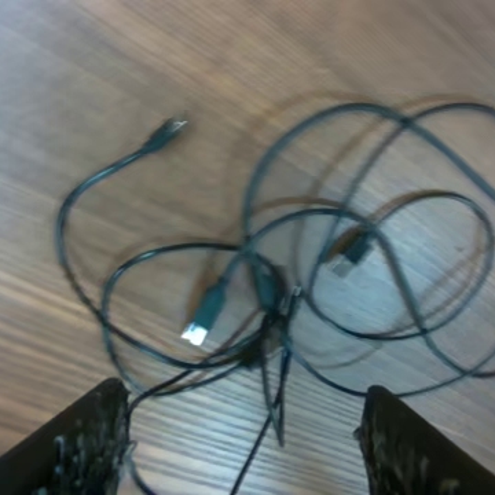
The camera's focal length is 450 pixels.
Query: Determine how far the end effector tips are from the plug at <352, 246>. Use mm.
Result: 209
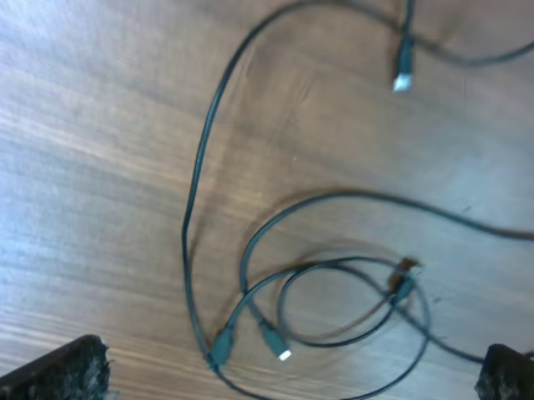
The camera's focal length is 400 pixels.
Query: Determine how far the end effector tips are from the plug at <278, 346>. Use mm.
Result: 228
